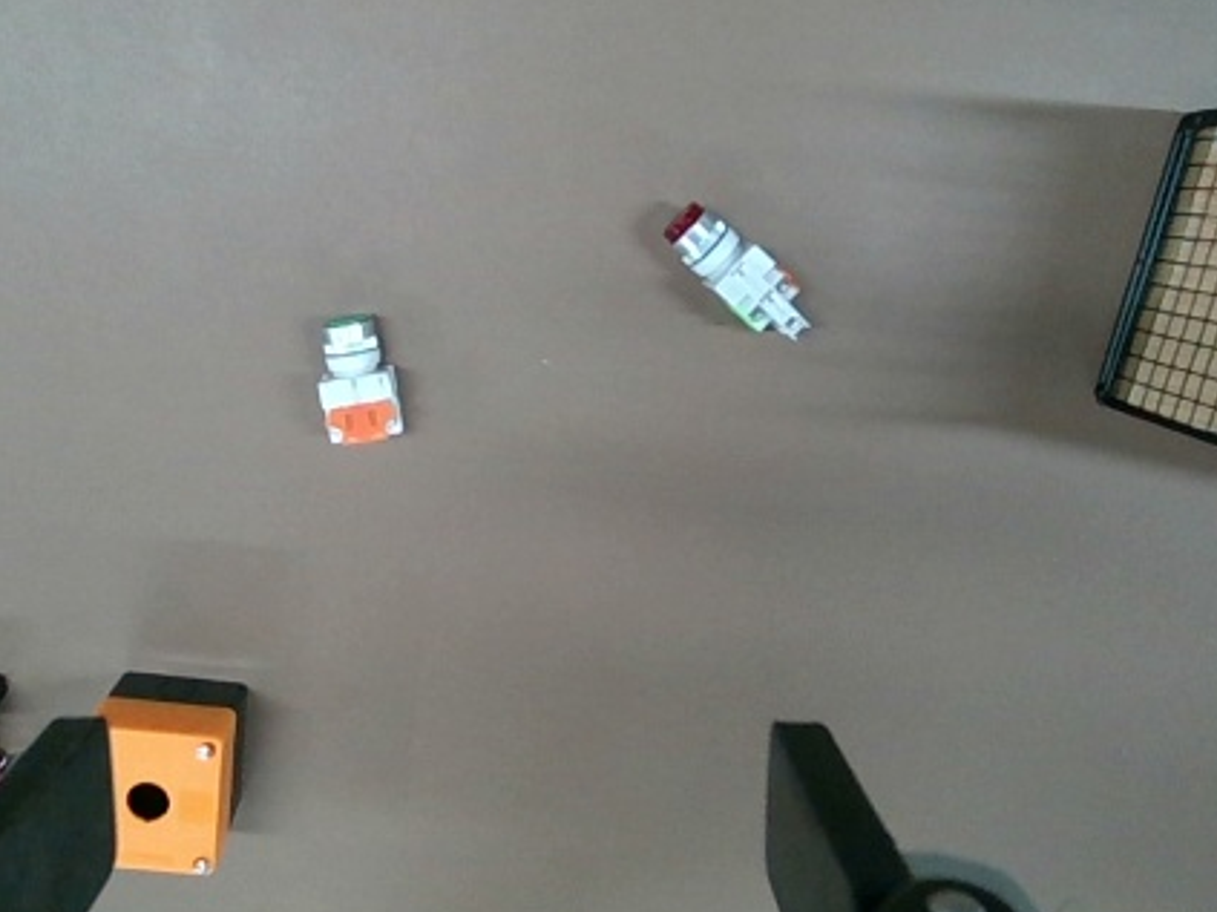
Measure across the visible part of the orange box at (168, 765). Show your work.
True size ≈ 9.7 cm
Edge pixels: (161, 869), (174, 677)
Size in the image = sqrt((174 - 161)^2 + (869 - 677)^2) = 192 px
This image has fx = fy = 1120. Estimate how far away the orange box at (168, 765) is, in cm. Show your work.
Depth = focal length * true size / size in the image = 1120 * 9.7 / 192 = 56.6 cm
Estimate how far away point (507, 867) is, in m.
0.64
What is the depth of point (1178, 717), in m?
0.63
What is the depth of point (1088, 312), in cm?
59.5
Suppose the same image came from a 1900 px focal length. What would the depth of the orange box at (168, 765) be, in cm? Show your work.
Depth = focal length * true size / size in the image = 1900 * 9.7 / 192 = 96.0 cm
